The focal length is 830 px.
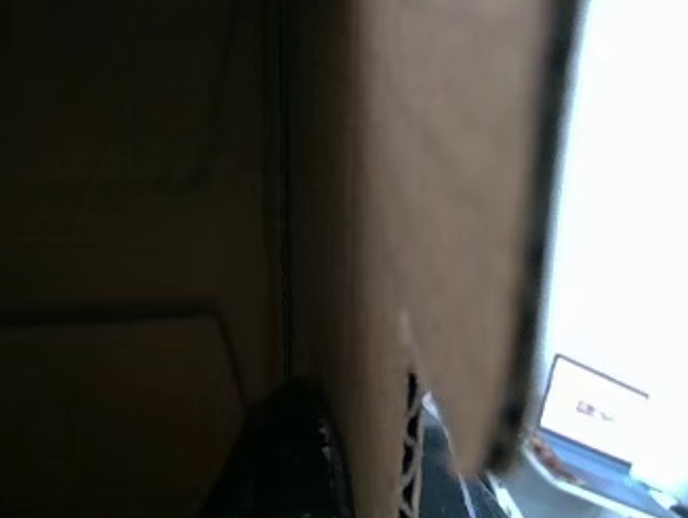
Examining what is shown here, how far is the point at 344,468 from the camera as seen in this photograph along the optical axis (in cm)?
7.5

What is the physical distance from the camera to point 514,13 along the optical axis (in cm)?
4.3

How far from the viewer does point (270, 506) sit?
6.9cm

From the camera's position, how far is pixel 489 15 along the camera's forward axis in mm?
47

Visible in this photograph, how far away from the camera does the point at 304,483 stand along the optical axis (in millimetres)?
72
